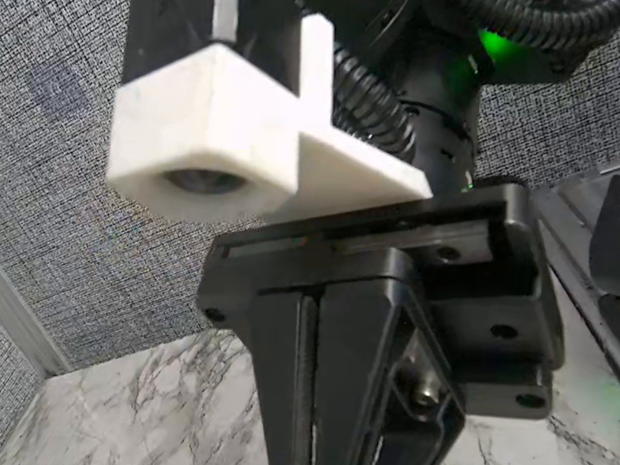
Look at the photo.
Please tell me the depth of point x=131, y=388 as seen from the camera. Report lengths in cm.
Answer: Its depth is about 66.1 centimetres.
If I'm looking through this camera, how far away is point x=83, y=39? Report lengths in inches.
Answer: It's 24.0 inches away.
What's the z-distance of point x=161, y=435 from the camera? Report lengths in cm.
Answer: Point x=161, y=435 sits about 56.5 centimetres away.
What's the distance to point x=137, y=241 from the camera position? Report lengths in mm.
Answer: Close to 734 millimetres.
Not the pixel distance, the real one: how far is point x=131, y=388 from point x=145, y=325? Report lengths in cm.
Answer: My estimate is 15.1 centimetres.
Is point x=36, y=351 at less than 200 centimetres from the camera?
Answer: yes
